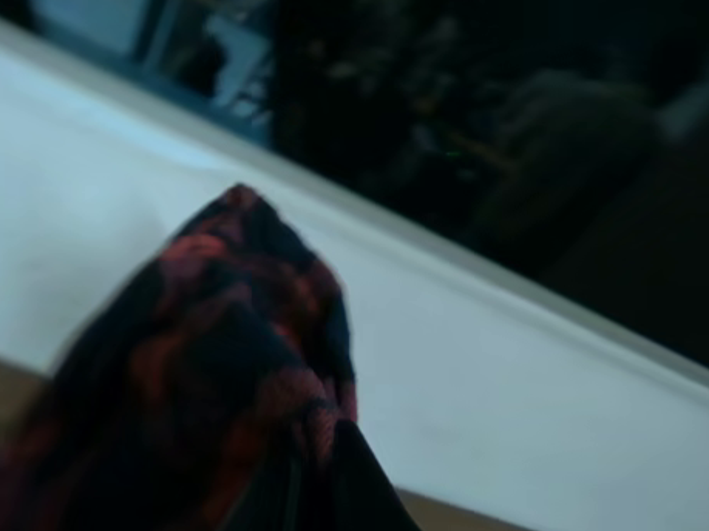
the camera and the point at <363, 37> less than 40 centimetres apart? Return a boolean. false
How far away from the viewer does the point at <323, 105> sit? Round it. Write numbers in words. sixty centimetres
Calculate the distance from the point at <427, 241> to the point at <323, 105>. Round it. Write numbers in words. twenty-one centimetres
